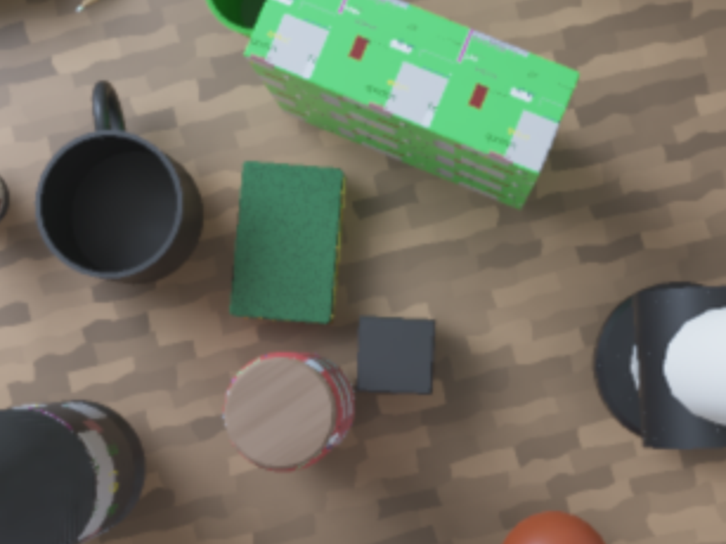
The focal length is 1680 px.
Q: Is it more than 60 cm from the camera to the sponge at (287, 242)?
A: yep
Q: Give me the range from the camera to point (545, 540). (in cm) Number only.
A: 100.2
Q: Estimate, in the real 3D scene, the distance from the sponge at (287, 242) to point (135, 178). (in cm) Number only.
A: 11.3
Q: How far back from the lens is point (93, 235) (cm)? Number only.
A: 108.1
